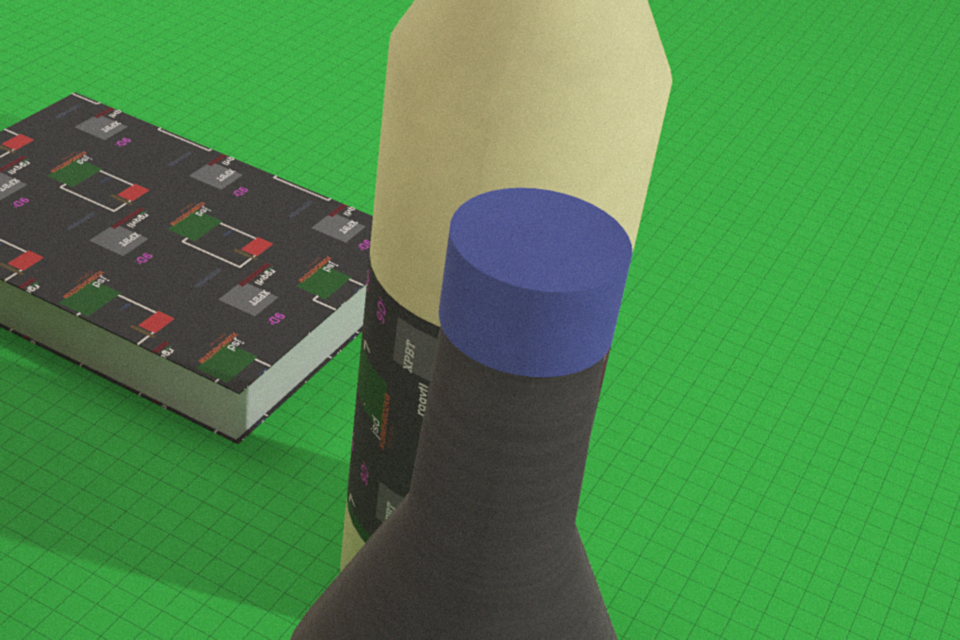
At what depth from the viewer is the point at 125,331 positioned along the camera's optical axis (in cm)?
62.0

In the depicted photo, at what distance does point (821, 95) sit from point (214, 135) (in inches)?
16.48

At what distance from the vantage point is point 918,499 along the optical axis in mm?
643

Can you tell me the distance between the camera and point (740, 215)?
0.823m

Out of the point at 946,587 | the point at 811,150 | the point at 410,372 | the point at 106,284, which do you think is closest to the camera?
the point at 410,372

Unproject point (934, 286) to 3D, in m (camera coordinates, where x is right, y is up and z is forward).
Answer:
(0.256, 0.019, 0.788)

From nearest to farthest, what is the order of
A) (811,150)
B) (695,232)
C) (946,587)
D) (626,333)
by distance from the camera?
(946,587) < (626,333) < (695,232) < (811,150)

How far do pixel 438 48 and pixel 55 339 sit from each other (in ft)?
1.034

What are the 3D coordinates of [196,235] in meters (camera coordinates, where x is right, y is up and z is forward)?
(-0.139, 0.041, 0.686)

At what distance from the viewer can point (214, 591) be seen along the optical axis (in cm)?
54.8

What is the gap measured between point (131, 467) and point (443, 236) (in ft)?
0.773

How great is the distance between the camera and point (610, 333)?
0.753ft

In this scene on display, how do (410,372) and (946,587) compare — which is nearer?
(410,372)

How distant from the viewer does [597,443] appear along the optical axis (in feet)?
2.119

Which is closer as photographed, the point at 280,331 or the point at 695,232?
the point at 280,331

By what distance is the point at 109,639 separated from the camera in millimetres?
523

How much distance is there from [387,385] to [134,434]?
185 millimetres

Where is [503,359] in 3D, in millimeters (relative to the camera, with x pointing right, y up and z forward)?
(4, -6, 224)

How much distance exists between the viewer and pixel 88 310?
2.063 feet

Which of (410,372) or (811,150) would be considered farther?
(811,150)

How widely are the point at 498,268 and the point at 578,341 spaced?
0.018 meters

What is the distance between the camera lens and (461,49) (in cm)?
39.9

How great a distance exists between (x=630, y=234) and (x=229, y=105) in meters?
0.464
